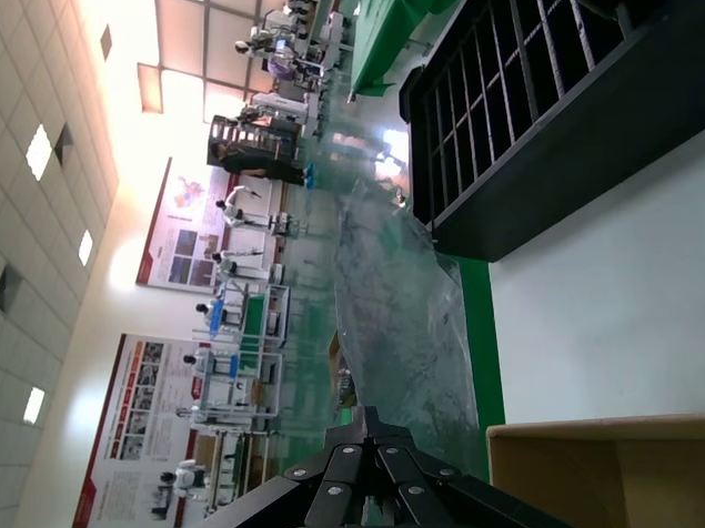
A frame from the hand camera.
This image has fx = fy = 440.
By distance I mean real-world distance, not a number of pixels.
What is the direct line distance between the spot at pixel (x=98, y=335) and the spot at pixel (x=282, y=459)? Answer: approx. 3.77 m
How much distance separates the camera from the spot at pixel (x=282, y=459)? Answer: approx. 5.61 m
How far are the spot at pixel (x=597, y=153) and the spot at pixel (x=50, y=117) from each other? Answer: approx. 6.38 m
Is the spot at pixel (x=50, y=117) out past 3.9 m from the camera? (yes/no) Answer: yes
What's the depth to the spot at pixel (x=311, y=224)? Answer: approx. 6.16 m
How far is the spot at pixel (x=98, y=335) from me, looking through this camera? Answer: approx. 7.00 m
